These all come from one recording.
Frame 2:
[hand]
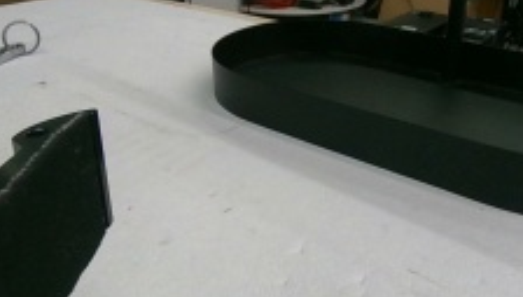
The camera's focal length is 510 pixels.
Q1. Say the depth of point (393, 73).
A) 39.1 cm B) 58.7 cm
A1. A

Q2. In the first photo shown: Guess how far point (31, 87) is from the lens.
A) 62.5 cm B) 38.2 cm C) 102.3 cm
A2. B

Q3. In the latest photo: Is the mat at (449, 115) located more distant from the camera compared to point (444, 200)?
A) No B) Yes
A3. B

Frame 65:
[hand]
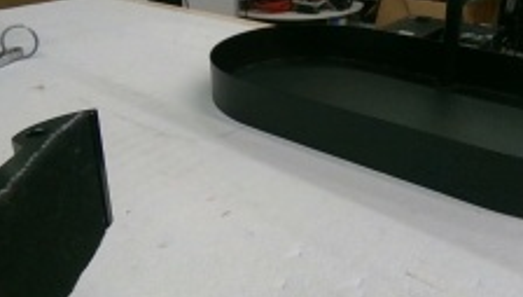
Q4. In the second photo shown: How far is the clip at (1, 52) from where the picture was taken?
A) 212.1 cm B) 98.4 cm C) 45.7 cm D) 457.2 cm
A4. C

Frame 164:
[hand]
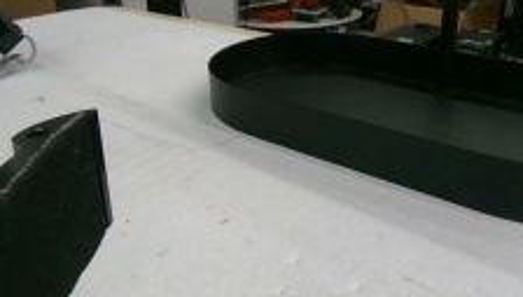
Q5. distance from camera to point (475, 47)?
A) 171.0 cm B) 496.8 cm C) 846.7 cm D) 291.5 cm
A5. A

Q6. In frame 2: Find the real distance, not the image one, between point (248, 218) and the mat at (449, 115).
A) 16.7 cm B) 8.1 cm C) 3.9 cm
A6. A

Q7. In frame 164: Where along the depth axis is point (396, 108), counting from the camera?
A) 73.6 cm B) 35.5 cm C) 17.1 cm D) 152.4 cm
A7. B

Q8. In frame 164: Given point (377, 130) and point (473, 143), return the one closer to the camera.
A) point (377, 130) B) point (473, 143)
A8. A

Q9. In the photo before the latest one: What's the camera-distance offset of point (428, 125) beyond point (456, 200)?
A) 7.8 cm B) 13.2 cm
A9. A

